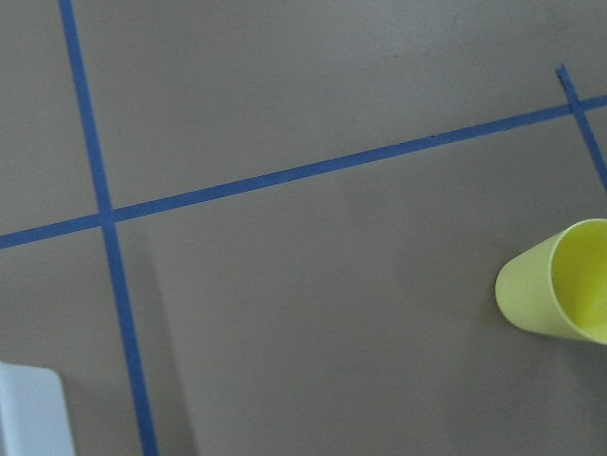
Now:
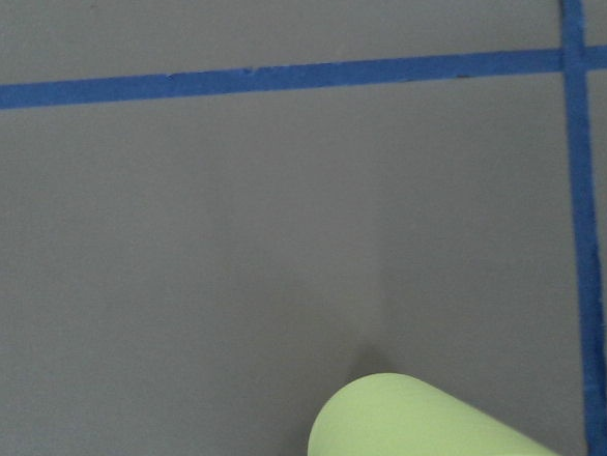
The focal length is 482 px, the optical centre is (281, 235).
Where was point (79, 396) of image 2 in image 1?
[394, 310]
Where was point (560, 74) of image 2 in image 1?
[572, 115]
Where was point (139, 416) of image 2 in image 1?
[426, 314]
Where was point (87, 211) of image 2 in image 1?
[375, 215]
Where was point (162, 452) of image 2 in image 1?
[443, 331]
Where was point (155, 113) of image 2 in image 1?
[395, 163]
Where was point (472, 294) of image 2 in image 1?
[567, 223]
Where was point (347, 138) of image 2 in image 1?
[487, 159]
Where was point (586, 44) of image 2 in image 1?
[579, 99]
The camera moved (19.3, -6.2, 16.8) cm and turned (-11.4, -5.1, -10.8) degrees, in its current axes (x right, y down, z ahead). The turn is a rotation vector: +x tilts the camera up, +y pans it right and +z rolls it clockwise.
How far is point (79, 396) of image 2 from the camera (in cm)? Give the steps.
Match in image 1: (394, 310)
Lens distortion: small
Without the rotation = (394, 310) rotated by (11.4, 5.1, 10.8) degrees = (431, 239)
Shift in x = 431 - 79 = 352 px
Pixels from centre = 431 - 281 = 150 px
Depth = (focal length * move right - pixels from centre * move ahead) / shift = (482 * 19.3 - 150 * 16.8) / 352 = (9302.6 - 2520) / 352 = 6782.6 / 352 = 19.3 cm
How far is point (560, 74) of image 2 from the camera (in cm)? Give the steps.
Match in image 1: (572, 115)
Lens distortion: small
Without the rotation = (572, 115) rotated by (11.4, 5.1, 10.8) degrees = (685, 66)
Shift in x = 685 - 560 = 125 px
Pixels from centre = 685 - 281 = 404 px
Depth = (focal length * move right - pixels from centre * move ahead) / shift = (482 * 19.3 - 404 * 16.8) / 125 = (9302.6 - 6787.2) / 125 = 2515.4 / 125 = 20.1 cm
